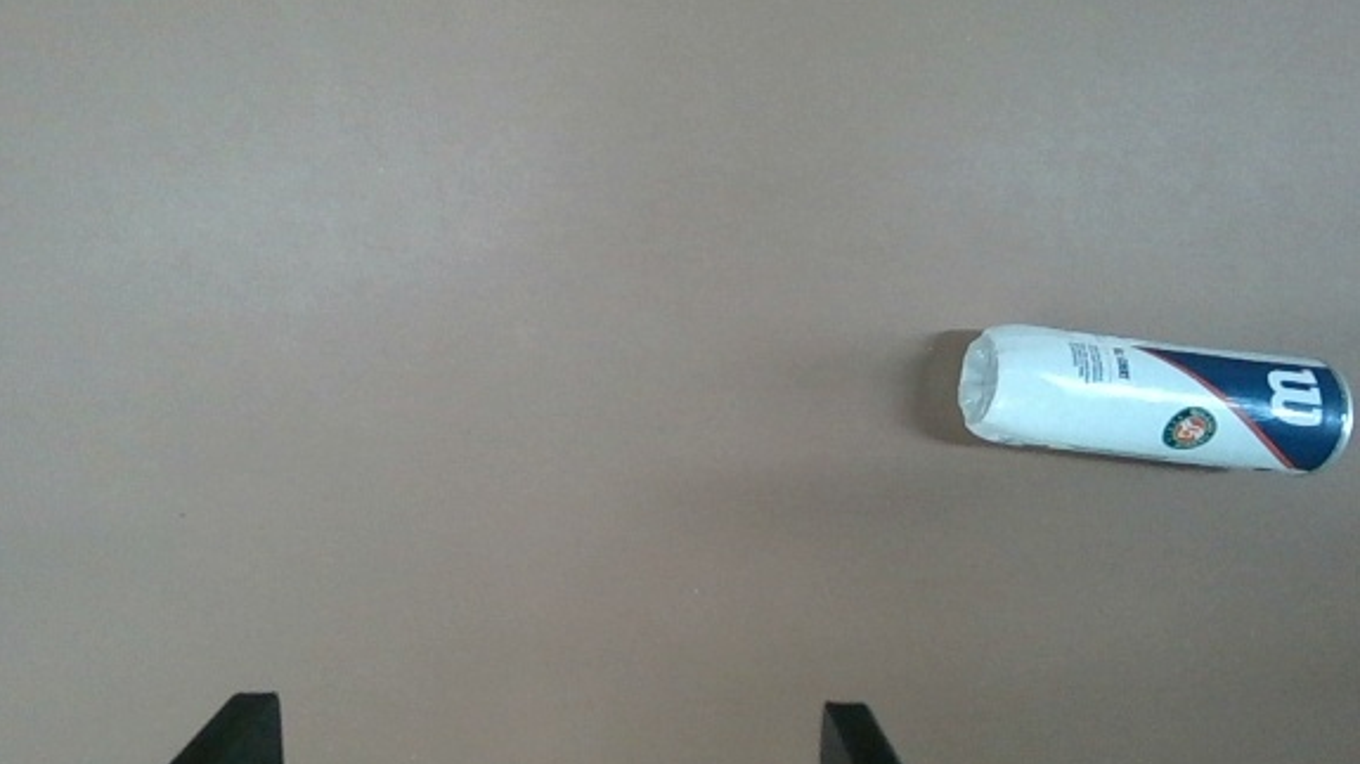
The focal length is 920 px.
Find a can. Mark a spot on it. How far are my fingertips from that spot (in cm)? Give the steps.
Where the fingertips would meet: at (552, 754), depth: about 16.4 cm
Can: at (1153, 398), depth: about 54.3 cm
Ahead = object depth - fingertip depth = 54.3 - 16.4 = 37.9 cm
Right of the fingertips: about 33.4 cm
Down from the fingertips: about -6.8 cm
Straight-line distance = sqrt(ahead^2 + right^2 + down^2) = sqrt(37.9^2 + 33.4^2 + (-6.8)^2) = 51.0 cm
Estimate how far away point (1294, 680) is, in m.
0.647
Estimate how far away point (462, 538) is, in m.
0.634
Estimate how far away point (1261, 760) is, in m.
0.656
